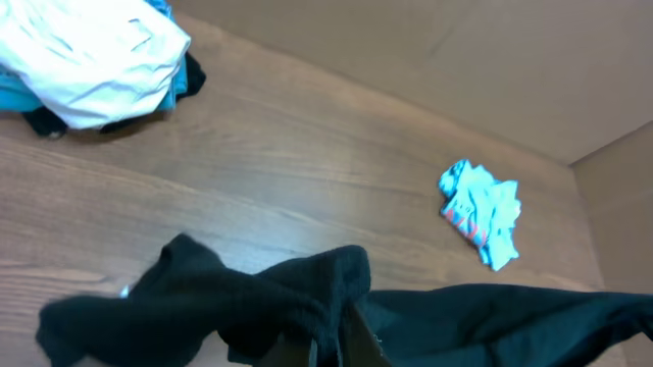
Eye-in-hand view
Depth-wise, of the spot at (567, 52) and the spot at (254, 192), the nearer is the spot at (254, 192).
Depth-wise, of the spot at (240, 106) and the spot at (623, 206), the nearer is the spot at (240, 106).
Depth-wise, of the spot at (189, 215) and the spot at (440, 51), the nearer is the spot at (189, 215).
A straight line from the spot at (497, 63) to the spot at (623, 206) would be 581 millimetres long.
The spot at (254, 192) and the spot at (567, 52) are 721 millimetres apart.
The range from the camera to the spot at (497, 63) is 745 millimetres.
